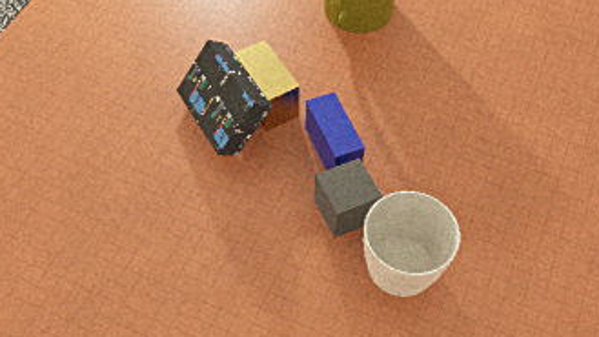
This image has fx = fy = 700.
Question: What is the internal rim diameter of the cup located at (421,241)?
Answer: 8.5 cm

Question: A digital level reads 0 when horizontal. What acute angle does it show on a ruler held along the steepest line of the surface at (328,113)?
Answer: 0°

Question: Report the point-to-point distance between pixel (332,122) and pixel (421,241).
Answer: 15.6 cm

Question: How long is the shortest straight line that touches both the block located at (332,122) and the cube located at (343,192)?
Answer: 1.0 cm

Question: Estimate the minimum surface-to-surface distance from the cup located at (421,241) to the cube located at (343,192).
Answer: 1.4 cm

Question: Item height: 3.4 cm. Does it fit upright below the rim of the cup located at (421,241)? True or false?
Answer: true

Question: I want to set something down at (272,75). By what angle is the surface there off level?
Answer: 0°

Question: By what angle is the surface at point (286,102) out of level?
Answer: 89°

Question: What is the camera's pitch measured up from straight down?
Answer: 34°

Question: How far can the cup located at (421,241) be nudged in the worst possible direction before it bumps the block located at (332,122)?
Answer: 7.5 cm

